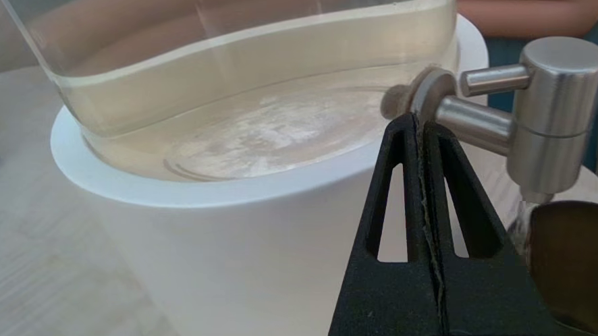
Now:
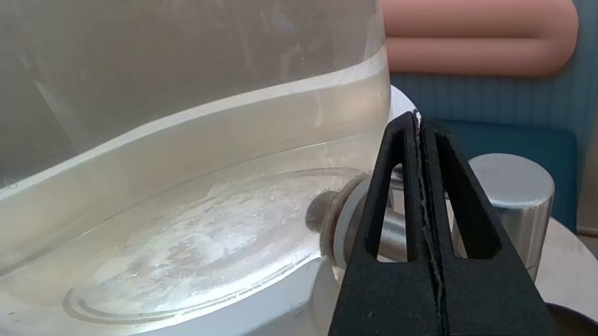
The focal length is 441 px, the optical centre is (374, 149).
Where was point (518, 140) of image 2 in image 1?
hidden
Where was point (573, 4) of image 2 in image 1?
out of view
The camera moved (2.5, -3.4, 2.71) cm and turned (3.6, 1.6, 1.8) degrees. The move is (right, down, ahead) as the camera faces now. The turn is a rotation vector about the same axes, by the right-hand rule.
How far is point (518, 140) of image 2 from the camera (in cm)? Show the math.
In image 1: hidden, so can't triangulate
Depth ≈ 111.8 cm
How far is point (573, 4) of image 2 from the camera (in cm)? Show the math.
In image 1: out of view, so can't triangulate
Depth ≈ 95.4 cm
